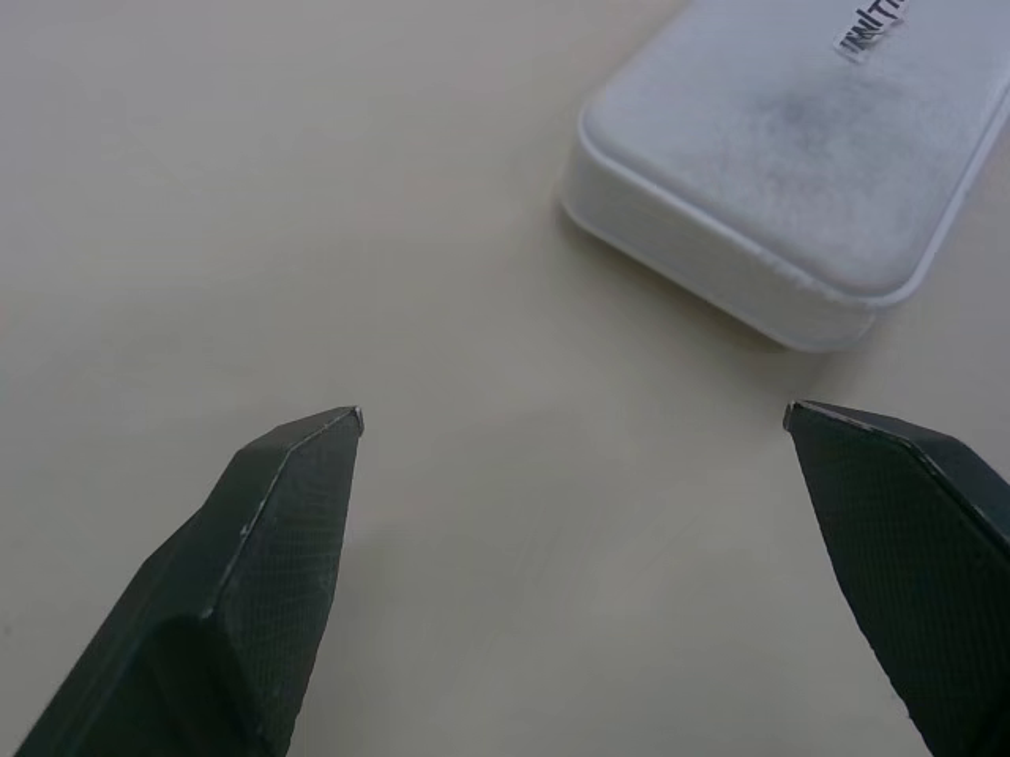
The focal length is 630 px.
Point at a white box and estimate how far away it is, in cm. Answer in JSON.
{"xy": [805, 175], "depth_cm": 13.9}
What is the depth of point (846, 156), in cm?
14.2
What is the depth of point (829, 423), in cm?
8.7
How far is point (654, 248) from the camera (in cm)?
15.1
